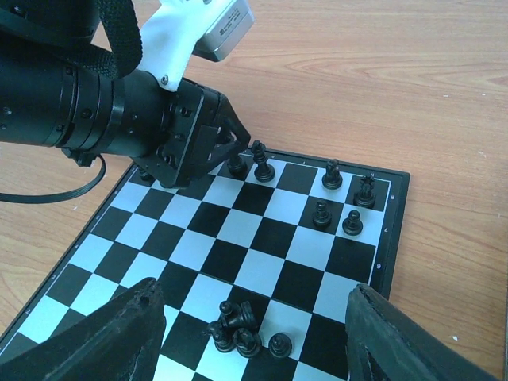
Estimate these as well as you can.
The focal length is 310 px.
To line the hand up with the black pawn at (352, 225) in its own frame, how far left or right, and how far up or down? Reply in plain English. It's 73 mm to the right and 64 mm down.
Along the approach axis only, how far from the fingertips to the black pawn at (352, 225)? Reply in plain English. Approx. 132 mm.
